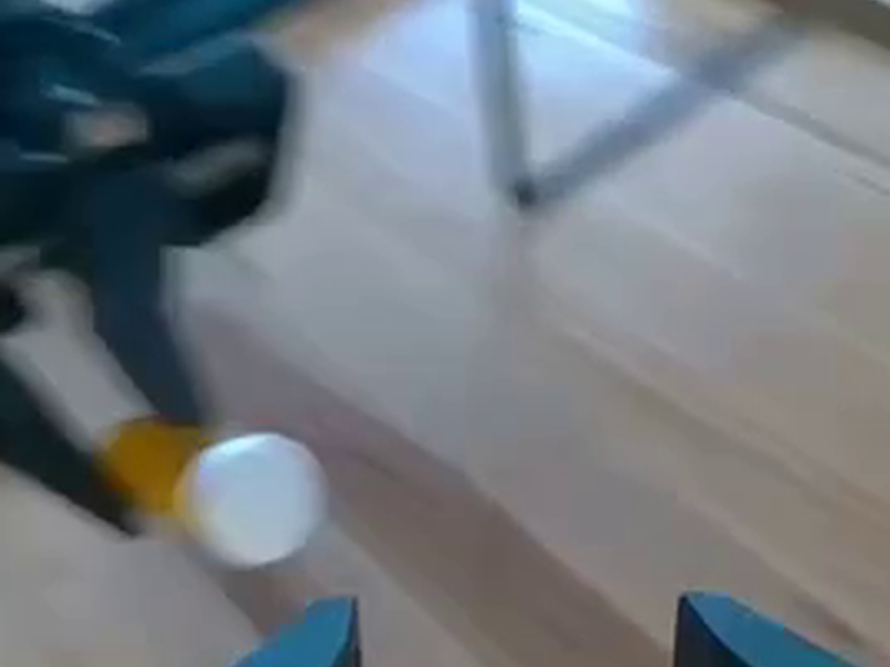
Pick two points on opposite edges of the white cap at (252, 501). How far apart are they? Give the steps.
Physical size ≈ 2.7 cm
Edge pixels: (252, 436), (252, 565)
Size in pixels = 565 - 436 = 129 px
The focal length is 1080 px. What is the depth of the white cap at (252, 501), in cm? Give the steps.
Distance from the camera = focal length · physical size / size in pixels = 1080 · 2.7 / 129 = 22.6 cm
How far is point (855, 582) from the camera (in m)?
0.32
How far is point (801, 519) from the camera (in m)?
0.34
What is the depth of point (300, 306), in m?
0.43
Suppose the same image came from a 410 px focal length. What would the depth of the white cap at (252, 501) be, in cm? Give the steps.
Distance from the camera = focal length · physical size / size in pixels = 410 · 2.7 / 129 = 8.6 cm
